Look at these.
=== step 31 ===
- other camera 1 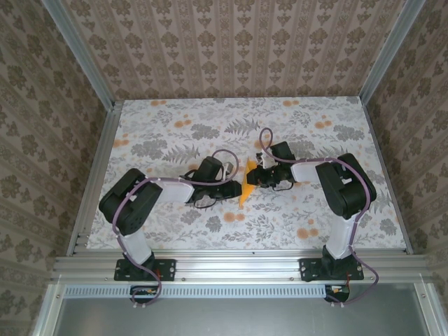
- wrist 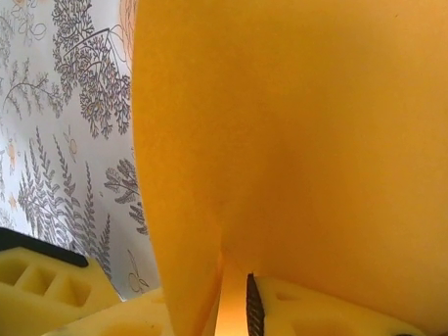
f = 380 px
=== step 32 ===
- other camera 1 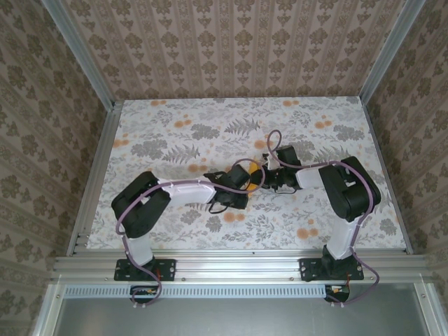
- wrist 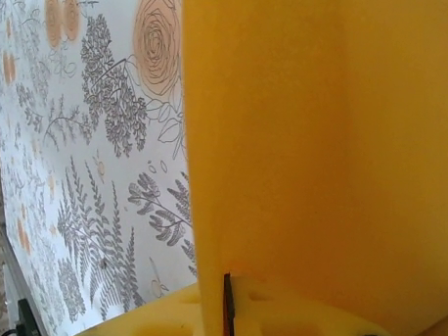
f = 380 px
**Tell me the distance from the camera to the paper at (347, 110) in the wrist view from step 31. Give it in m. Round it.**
About 0.07 meters

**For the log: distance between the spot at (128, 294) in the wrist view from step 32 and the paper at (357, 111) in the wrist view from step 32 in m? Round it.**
About 0.16 meters

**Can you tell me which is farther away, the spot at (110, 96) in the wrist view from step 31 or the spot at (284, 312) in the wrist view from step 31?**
The spot at (110, 96) in the wrist view from step 31

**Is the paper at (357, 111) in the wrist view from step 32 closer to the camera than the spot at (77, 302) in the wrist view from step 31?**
Yes

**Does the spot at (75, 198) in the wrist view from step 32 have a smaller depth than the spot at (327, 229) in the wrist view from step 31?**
No

